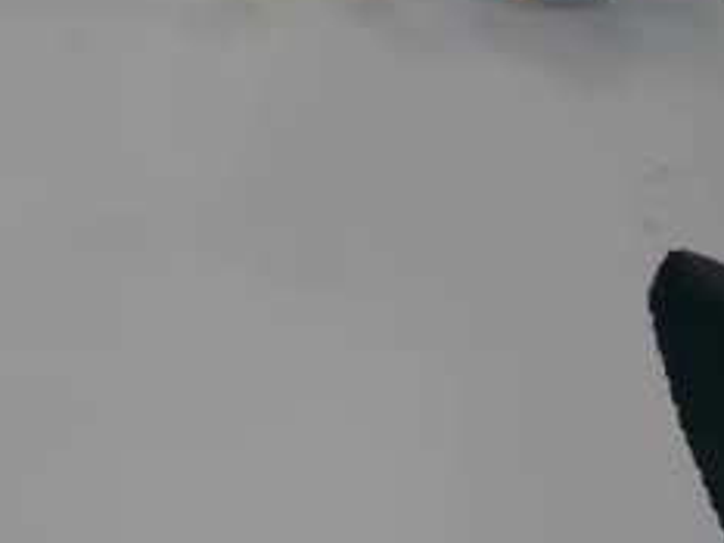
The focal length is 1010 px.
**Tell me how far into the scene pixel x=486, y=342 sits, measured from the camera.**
around 337 millimeters

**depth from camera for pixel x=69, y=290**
around 322 millimeters

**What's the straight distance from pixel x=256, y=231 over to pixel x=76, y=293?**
around 71 millimeters

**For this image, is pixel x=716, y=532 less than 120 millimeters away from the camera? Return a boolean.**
false

